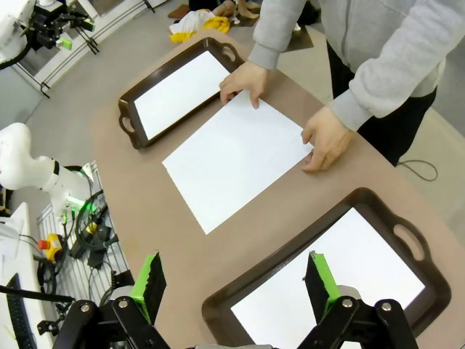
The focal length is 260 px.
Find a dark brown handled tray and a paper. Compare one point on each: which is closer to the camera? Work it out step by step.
Dark brown handled tray: pixel (430, 303), depth: about 33.5 cm
Paper: pixel (245, 147), depth: about 59.6 cm
Comparison: 33.5 < 59.6
Closer to the camera: dark brown handled tray
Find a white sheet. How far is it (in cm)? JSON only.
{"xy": [275, 314], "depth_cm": 42.6}
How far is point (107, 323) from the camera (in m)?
0.085
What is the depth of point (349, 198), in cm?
44.8
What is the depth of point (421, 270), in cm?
36.5
